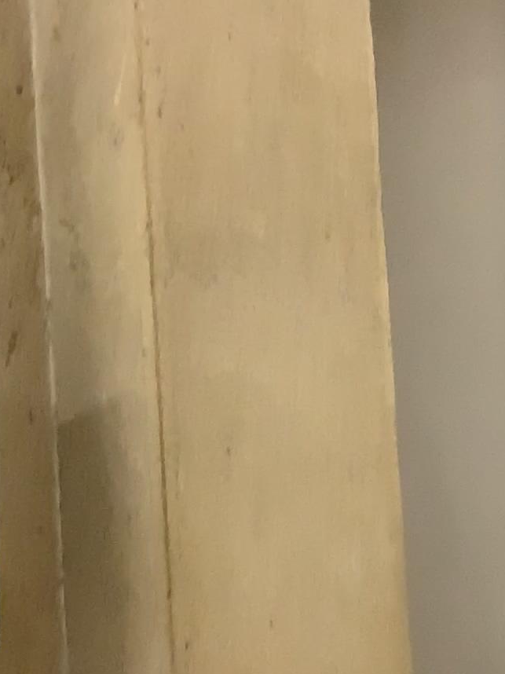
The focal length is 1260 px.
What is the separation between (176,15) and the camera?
5.39 feet

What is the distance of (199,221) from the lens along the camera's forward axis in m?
1.62

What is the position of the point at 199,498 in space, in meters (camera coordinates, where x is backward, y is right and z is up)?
(-1.54, -0.07, -0.20)

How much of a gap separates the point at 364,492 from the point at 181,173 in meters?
0.54

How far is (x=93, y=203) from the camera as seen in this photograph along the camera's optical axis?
1568 millimetres

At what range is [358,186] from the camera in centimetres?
193

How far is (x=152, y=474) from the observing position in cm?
151

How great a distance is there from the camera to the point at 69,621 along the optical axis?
155 cm

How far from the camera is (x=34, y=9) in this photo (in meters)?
1.67

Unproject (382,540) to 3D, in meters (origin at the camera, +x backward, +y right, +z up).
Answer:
(-1.85, 0.19, -0.30)

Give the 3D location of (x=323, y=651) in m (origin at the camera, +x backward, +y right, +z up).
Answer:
(-1.70, 0.10, -0.43)

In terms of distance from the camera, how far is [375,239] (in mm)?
1908

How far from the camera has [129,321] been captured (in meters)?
1.53
